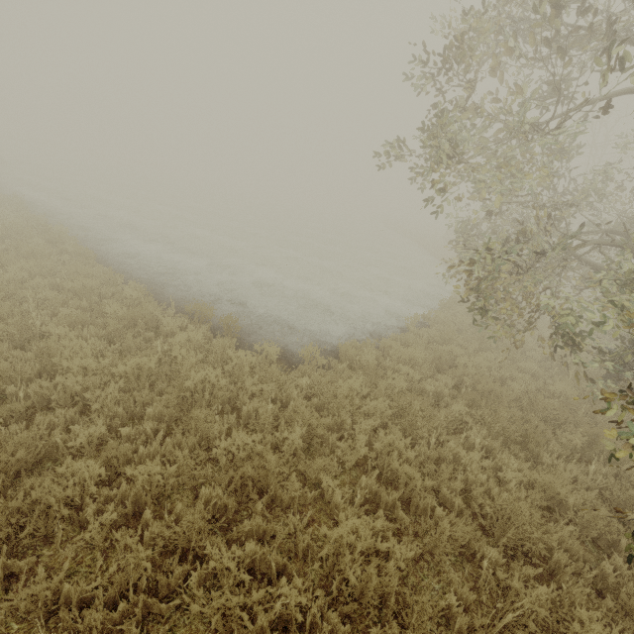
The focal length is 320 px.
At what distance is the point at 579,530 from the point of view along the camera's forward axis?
4.57 m

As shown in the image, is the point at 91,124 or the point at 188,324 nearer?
the point at 188,324

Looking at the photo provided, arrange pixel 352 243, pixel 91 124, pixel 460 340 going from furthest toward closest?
pixel 91 124 > pixel 352 243 > pixel 460 340

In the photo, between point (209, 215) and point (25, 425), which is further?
point (209, 215)

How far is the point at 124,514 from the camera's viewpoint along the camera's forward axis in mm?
3436

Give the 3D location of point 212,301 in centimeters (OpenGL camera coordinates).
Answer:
(-314, 46, -954)

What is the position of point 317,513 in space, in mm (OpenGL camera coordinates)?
(6, -2503, -4035)

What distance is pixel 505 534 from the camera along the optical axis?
4082 millimetres

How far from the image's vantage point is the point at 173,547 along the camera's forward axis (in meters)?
3.24

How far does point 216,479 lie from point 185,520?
74 centimetres

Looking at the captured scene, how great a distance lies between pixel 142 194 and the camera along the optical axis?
28.3m

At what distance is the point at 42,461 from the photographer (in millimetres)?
3938

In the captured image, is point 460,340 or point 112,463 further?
point 460,340

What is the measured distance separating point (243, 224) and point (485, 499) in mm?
25000

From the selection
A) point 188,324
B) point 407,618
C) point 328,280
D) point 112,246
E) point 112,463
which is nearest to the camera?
point 407,618

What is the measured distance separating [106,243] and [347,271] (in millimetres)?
11364

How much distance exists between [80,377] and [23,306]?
132 inches

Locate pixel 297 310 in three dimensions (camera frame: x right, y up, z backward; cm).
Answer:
(-64, 21, -1044)

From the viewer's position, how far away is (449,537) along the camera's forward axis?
13.4 ft

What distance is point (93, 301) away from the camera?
729 cm

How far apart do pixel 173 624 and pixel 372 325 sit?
28.3 ft

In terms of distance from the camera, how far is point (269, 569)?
3.32 m
